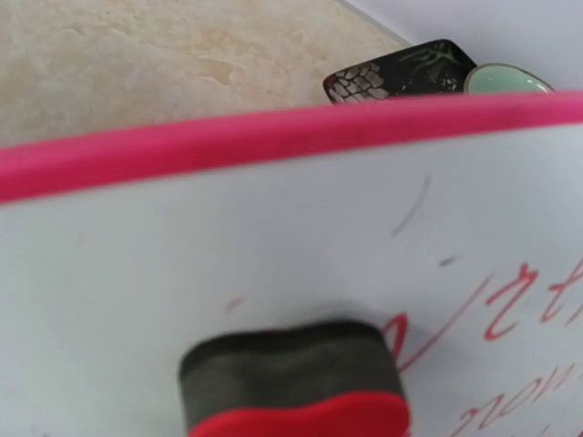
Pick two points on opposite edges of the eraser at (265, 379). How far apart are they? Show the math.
Physical size ~ 3.8 cm
Edge pixels: (179, 379), (399, 379)
Apparent size = 399 - 179 = 220 px
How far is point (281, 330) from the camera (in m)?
0.082
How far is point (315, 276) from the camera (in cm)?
7.9
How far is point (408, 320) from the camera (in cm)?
9.6
